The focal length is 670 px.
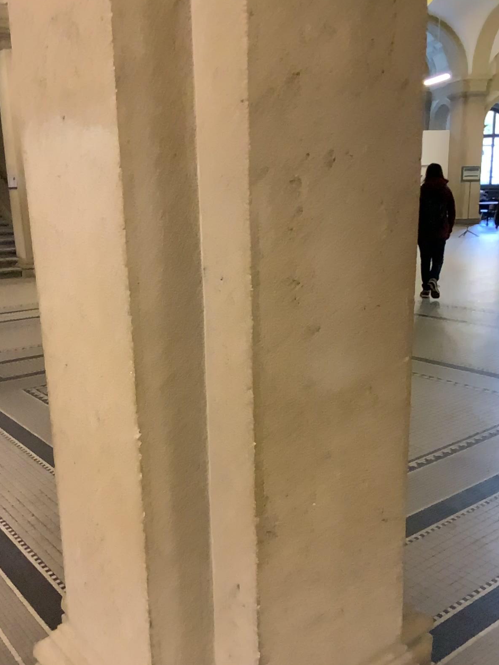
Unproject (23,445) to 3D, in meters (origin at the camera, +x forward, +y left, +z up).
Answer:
(4.15, 1.42, -0.71)

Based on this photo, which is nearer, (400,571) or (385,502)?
(385,502)

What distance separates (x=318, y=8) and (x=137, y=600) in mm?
1391

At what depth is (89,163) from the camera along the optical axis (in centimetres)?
146

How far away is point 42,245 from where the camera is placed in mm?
1776

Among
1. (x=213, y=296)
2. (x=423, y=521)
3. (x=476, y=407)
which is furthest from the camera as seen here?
(x=476, y=407)

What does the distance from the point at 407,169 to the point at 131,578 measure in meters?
1.20

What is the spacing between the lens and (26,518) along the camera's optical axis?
3210 mm

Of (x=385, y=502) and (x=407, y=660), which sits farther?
(x=407, y=660)

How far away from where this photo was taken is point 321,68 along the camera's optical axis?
1.40 m

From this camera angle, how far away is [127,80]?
135cm

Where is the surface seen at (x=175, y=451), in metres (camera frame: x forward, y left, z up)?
(1.58, 0.17, -0.28)

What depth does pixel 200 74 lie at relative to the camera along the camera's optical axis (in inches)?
55.6

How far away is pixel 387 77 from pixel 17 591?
2.31 m

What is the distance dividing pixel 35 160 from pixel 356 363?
956 millimetres

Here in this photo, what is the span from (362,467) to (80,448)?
29.0 inches

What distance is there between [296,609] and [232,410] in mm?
536

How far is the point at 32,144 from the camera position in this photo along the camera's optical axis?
1.71 metres

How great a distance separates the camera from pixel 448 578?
2690mm

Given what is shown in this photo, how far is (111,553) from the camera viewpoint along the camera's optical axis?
171 cm

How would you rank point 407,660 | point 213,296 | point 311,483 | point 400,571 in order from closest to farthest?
point 213,296 → point 311,483 → point 407,660 → point 400,571

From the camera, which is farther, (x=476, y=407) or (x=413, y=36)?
(x=476, y=407)

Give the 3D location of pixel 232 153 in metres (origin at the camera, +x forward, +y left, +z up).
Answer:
(1.35, 0.03, 0.36)
